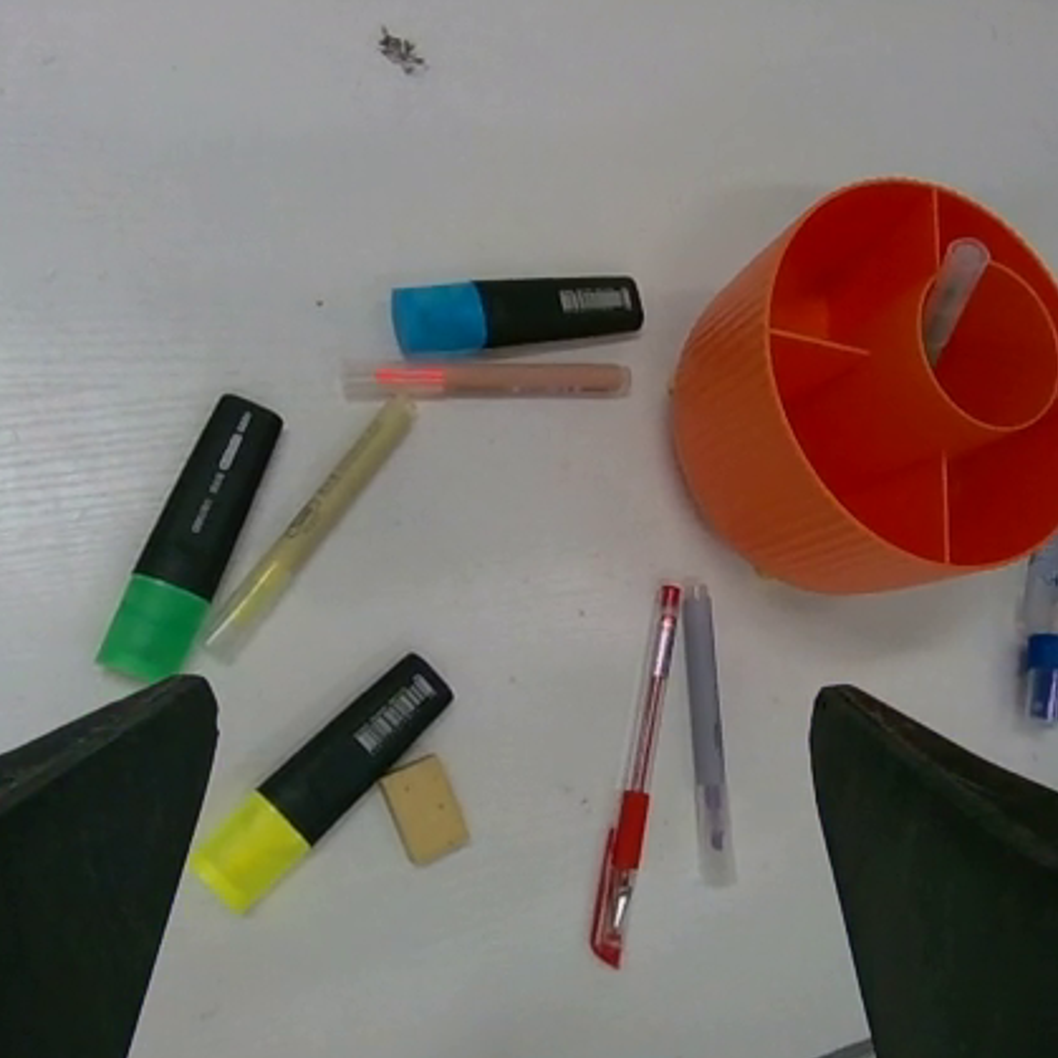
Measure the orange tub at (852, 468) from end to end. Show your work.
Physical span ≈ 16.1 cm
Opposite edges: (745, 554), (1038, 261)
Apparent span = √((1038 - 745)² + (554 - 261)²) = 414 px
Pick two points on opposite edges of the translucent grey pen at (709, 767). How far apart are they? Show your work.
Physical span ≈ 12.0 cm
Opposite edges: (696, 584), (718, 883)
Apparent span = √((718 - 696)² + (883 - 584)²) = 300 px
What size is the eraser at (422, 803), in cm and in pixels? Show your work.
Physical span ≈ 3.4 cm
Opposite edges: (407, 767), (444, 855)
Apparent span = √((444 - 407)² + (855 - 767)²) = 95 px
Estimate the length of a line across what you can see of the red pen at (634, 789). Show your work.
Physical span ≈ 14.7 cm
Opposite edges: (603, 958), (674, 583)
Apparent span = √((674 - 603)² + (958 - 583)²) = 382 px
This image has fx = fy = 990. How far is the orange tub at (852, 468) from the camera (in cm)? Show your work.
Distance = focal length × physical span / apparent span = 990 × 16.1 / 414 = 38.5 cm
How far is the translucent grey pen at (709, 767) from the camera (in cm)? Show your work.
Distance = focal length × physical span / apparent span = 990 × 12.0 / 300 = 39.6 cm
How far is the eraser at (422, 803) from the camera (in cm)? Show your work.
Distance = focal length × physical span / apparent span = 990 × 3.4 / 95 = 35.4 cm
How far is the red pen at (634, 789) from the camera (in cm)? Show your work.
Distance = focal length × physical span / apparent span = 990 × 14.7 / 382 = 38.1 cm
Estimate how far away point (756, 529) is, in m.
0.37
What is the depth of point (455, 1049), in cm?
34.8
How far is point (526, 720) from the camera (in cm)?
37.6
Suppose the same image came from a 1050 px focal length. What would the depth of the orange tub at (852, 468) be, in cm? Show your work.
Distance = focal length × physical span / apparent span = 1050 × 16.1 / 414 = 40.8 cm
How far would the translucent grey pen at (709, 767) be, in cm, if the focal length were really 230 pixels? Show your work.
Distance = focal length × physical span / apparent span = 230 × 12.0 / 300 = 9.2 cm
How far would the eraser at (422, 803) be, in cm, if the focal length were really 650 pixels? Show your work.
Distance = focal length × physical span / apparent span = 650 × 3.4 / 95 = 23.3 cm
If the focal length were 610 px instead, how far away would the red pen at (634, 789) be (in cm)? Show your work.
Distance = focal length × physical span / apparent span = 610 × 14.7 / 382 = 23.5 cm
